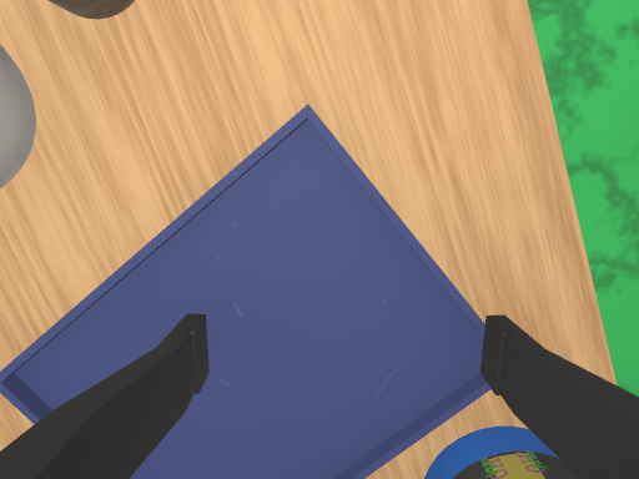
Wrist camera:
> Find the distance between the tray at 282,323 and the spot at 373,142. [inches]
Somewhere around 2.9 in.
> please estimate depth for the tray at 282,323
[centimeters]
Maybe 16.5 cm.
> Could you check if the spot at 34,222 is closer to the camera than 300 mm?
yep
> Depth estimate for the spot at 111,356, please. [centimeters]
Somewhere near 16.8 cm.
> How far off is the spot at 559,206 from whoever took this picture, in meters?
Roughly 0.159 m.
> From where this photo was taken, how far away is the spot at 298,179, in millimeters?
The camera is 154 mm from the spot at 298,179.
